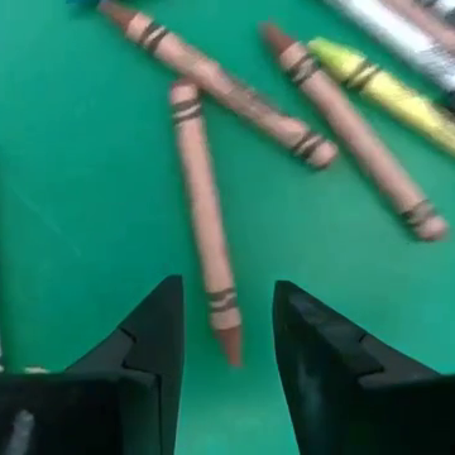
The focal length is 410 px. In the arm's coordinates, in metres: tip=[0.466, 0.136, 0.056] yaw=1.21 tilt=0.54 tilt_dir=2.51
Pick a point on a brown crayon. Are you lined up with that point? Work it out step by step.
Brown crayon: pixel (206, 215)
Where the gripper would land: (211, 298)
Offset right in the picture ~ -0.002 m
Offset up in the picture ~ 0.026 m
Picture right, in the arm's axes = (cos(yaw), sin(yaw)) = (cos(1.21), sin(1.21)) = (0.353, 0.936)
Picture up, in the arm's axes = (-sin(yaw), cos(yaw)) = (-0.936, 0.353)
Move = offset right * picture right + offset up * picture up = -0.002 * (0.353, 0.936) + 0.026 * (-0.936, 0.353) = (-0.025, 0.007) m
Goal = tip + move = (0.466, 0.136) + (-0.025, 0.007) = (0.441, 0.143) m
Length of the move = sqrt((-0.025)**2 + 0.007**2) = 0.026 m
Lined up (within 0.02 m)? 0.026 >= 0.02, so no
